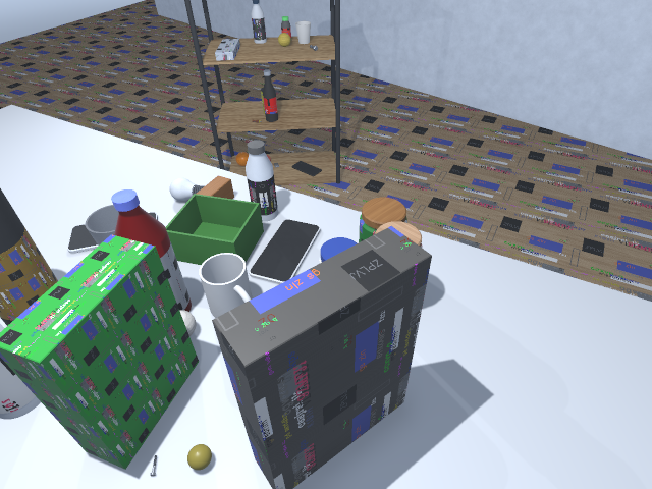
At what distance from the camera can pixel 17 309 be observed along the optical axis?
61.3 cm

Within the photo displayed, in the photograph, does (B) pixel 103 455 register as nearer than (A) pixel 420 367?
Yes

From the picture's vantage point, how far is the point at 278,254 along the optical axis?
765 millimetres

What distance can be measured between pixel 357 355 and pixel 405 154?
2172 mm

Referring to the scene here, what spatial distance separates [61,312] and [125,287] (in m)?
0.059

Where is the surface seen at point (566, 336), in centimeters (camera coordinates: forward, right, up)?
(63.1, 35.0, -13.4)

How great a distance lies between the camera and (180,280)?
64.3cm

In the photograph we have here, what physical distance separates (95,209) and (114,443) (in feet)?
1.840

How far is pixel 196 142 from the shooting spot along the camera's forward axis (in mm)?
2607

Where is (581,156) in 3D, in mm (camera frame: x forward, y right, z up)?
(2387, 1402, 484)

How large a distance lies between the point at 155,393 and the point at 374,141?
2.243m

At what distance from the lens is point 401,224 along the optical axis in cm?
61.6

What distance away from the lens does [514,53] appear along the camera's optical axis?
2.537m

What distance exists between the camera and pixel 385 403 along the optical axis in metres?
0.520

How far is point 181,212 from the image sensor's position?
0.770 meters

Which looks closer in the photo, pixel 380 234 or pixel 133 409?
pixel 380 234

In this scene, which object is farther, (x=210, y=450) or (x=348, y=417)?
(x=210, y=450)
